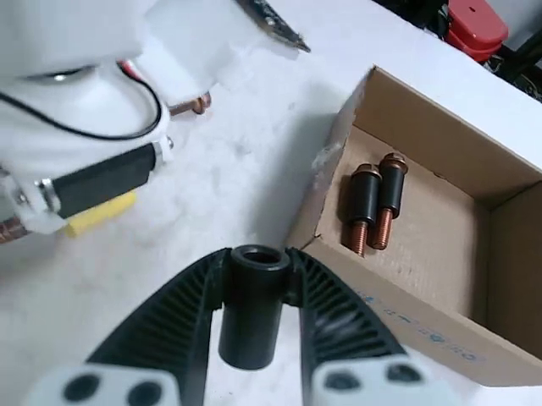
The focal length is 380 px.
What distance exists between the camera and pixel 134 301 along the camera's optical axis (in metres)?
0.18

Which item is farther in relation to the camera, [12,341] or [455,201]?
[455,201]

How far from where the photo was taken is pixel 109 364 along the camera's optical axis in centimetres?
7.8

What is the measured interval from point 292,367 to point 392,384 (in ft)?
0.44

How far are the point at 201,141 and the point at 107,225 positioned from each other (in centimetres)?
7.8

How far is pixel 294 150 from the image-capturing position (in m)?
0.27

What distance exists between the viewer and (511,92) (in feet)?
1.37

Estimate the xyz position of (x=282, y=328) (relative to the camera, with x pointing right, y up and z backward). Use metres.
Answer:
(0.002, -0.068, -0.206)

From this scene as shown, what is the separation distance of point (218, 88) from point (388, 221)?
0.15 m

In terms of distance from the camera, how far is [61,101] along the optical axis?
0.414ft

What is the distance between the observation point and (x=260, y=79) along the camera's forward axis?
28.8cm

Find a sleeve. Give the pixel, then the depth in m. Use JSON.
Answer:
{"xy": [251, 317], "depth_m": 0.122}

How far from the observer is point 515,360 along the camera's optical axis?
0.660 feet

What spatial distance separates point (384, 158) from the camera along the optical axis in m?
0.27

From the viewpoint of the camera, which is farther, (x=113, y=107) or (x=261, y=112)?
(x=261, y=112)

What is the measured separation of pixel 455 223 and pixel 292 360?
0.17 metres

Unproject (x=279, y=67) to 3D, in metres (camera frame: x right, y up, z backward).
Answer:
(0.001, 0.107, -0.301)
